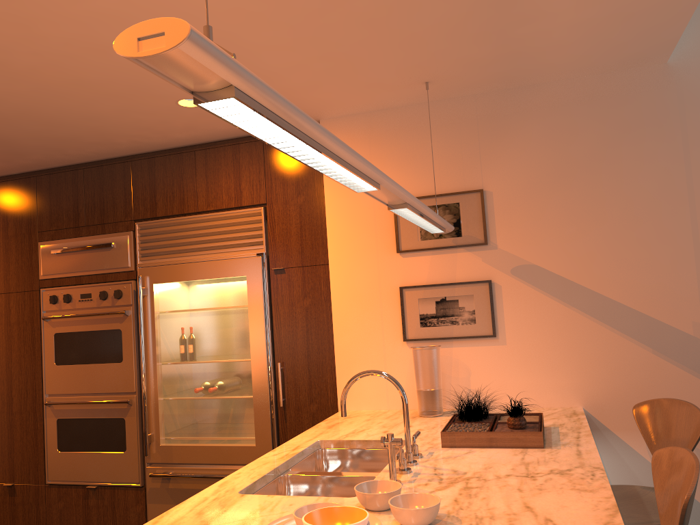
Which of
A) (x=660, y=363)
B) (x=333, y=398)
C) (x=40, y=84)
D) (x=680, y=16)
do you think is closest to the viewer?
(x=680, y=16)

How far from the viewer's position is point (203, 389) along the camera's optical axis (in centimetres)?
373

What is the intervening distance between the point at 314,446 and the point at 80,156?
8.42 feet

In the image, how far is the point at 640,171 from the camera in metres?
3.01

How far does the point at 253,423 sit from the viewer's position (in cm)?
362

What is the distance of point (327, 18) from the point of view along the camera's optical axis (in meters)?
2.31

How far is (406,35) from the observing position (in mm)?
2498

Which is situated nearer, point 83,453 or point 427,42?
point 427,42

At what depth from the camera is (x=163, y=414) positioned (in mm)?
3809

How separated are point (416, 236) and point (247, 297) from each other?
109cm

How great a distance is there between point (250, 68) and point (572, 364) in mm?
2124

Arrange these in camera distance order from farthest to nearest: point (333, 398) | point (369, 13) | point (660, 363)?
1. point (333, 398)
2. point (660, 363)
3. point (369, 13)

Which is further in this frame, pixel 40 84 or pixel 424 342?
pixel 424 342

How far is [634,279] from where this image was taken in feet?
9.82

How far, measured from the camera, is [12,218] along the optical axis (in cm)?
425

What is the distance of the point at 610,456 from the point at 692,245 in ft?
3.63

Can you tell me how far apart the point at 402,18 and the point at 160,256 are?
226cm

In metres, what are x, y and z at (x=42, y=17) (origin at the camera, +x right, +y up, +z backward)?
(-1.10, 0.87, -2.16)

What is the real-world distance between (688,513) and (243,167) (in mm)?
2951

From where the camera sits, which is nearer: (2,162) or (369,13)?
(369,13)

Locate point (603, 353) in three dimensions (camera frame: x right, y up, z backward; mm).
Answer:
(1262, -451, -3021)

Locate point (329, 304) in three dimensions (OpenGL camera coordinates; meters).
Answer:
(-0.12, -0.24, -3.51)

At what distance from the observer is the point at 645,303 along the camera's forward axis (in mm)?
2973
